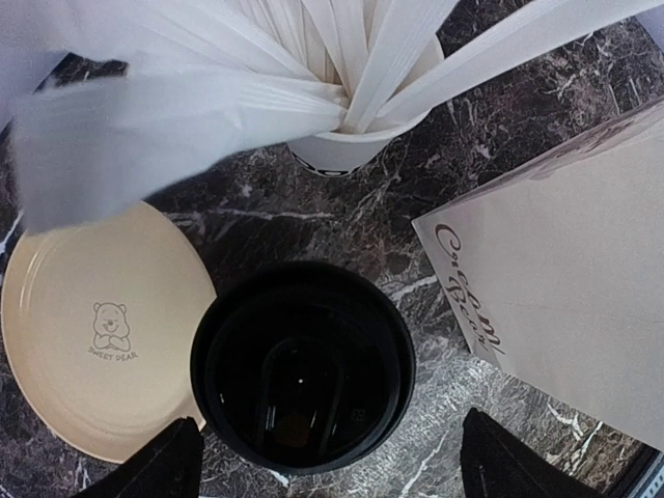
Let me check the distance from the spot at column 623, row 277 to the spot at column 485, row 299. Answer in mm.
100 mm
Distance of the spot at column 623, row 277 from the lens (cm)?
8.1 cm
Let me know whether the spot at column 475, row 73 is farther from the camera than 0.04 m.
yes
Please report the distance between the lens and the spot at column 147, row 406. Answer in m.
0.227 m
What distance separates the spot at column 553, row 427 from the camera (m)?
0.244 m
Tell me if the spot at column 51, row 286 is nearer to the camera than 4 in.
no
